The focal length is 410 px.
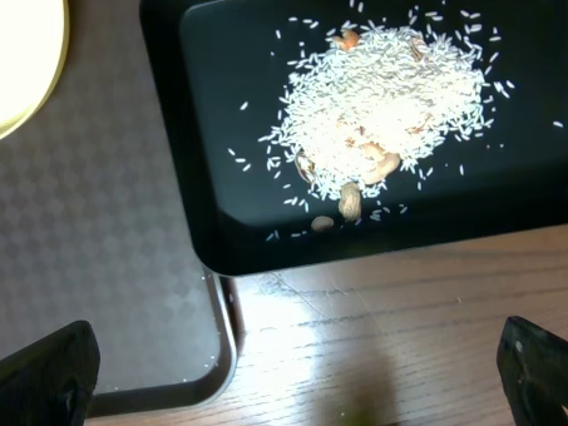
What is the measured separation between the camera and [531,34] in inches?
9.86

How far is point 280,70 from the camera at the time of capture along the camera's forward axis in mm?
269

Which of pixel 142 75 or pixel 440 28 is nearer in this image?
pixel 440 28

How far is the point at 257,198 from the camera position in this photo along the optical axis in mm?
288

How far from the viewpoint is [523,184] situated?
27.1 centimetres

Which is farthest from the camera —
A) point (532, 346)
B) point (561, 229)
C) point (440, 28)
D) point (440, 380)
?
point (440, 380)

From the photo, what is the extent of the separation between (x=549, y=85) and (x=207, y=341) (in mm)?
299

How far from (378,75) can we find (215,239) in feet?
0.509

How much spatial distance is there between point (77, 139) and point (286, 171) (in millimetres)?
152

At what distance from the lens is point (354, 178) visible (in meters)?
0.277

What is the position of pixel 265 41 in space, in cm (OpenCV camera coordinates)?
(-1.2, -11.3, 26.6)

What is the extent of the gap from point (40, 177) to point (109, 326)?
124mm

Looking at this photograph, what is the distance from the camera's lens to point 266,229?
0.960 ft

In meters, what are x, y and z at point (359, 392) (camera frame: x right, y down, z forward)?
(0.058, 0.139, 0.315)

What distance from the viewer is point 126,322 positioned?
1.044 feet

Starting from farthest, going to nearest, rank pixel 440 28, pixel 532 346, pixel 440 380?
pixel 440 380 → pixel 440 28 → pixel 532 346

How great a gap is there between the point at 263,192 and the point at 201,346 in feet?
0.430

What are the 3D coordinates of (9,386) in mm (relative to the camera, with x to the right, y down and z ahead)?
(-48, 30, 71)

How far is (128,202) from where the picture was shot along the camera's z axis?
29.8 cm

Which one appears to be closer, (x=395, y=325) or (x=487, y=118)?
(x=487, y=118)

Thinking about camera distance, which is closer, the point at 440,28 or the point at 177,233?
the point at 440,28

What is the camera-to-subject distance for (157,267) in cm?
30.6

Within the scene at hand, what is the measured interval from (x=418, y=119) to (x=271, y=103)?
9.8cm
